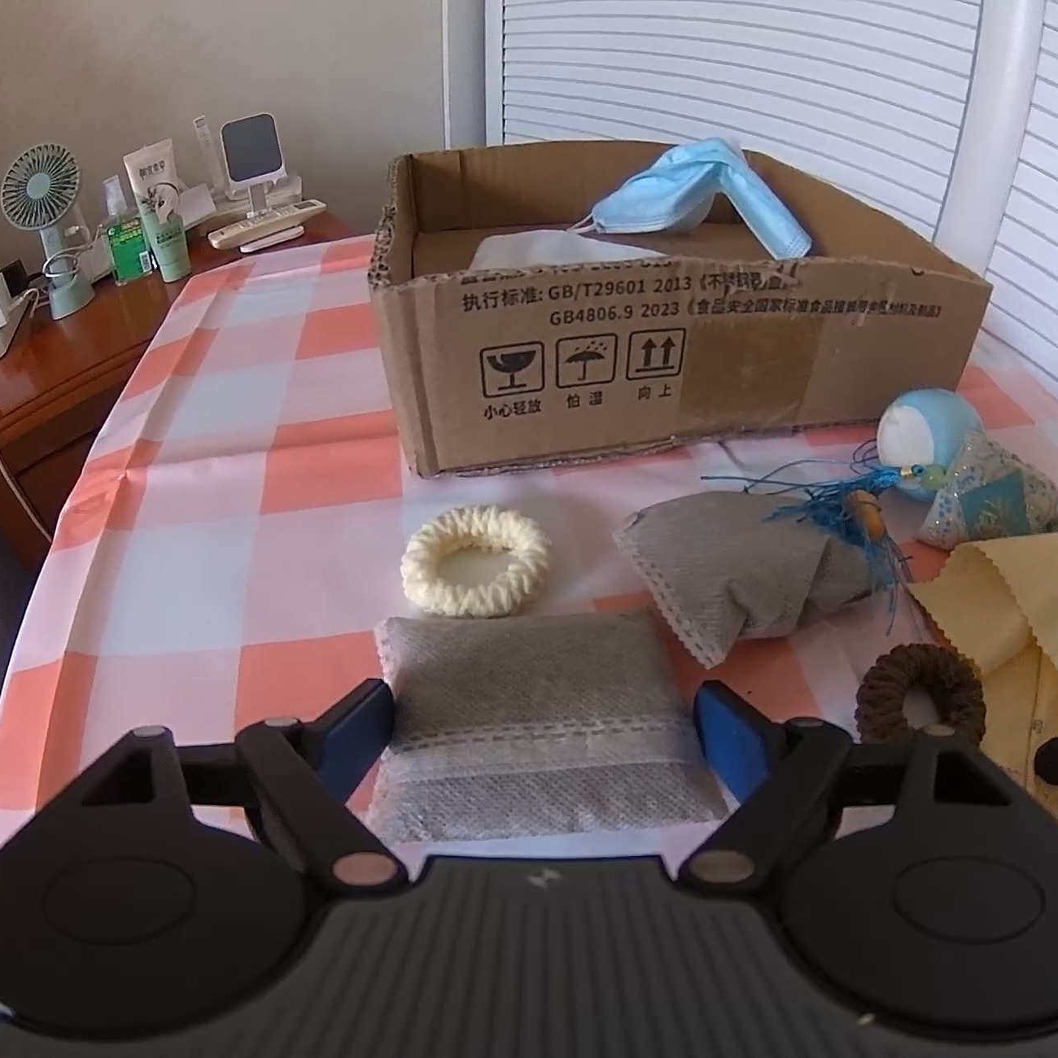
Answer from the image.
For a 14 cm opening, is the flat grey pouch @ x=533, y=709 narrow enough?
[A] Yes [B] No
[A] Yes
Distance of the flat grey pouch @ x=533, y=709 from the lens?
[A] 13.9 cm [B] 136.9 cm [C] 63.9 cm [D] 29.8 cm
[A] 13.9 cm
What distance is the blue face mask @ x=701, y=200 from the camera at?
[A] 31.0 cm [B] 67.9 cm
[A] 31.0 cm
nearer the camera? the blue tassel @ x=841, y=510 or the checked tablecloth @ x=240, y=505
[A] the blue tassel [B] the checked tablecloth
[A] the blue tassel
